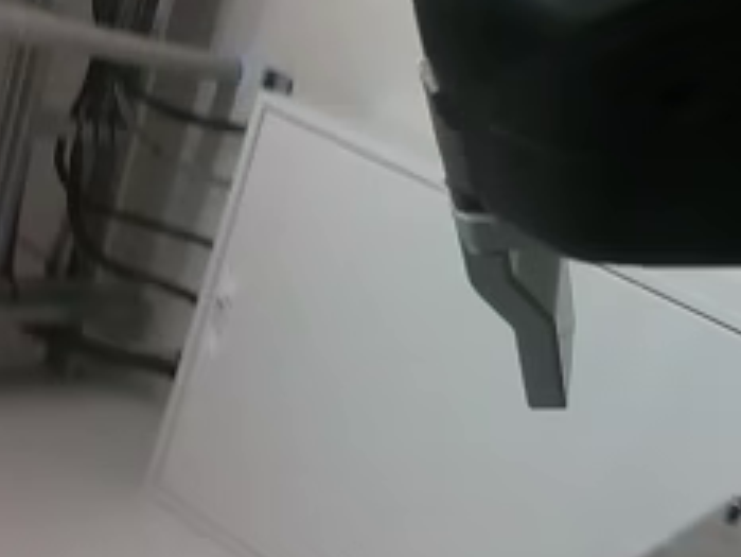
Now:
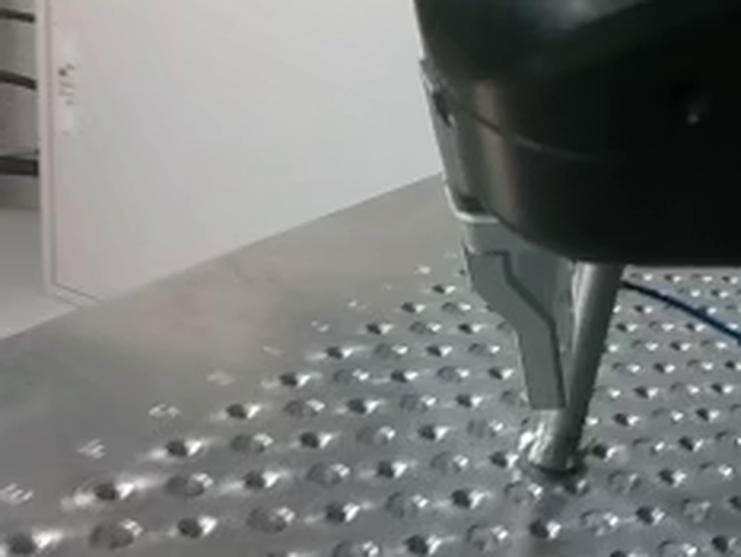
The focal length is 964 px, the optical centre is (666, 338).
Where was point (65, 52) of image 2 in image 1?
[227, 287]
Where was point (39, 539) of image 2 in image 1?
out of view
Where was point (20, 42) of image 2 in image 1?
[192, 263]
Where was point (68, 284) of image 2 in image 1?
[171, 490]
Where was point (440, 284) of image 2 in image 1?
out of view
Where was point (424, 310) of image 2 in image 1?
out of view
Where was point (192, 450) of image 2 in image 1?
out of view
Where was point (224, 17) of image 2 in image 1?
[377, 286]
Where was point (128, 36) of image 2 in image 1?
[289, 285]
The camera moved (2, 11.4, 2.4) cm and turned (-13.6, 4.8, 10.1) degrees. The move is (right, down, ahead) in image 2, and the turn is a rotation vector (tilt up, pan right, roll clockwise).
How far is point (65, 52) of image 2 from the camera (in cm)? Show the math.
Same point in image 1: (227, 287)
Lens distortion: small
Without the rotation = (227, 287) rotated by (13.6, -4.8, -10.1) degrees = (85, 137)
Disparity in y = 137 - 52 = 85 px
Pixels from centre = 137 - 338 = -201 px
Depth = (focal length × move down - pixels from centre × move ahead) / disparity = (964 × 11.4 - (-201) × 2.4) / 85 = (10989.6 - (-482.4)) / 85 = 11472 / 85 = 135.0 cm
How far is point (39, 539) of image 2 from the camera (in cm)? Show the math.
Same point in image 1: out of view, so can't triangulate
Depth ≈ 18.3 cm
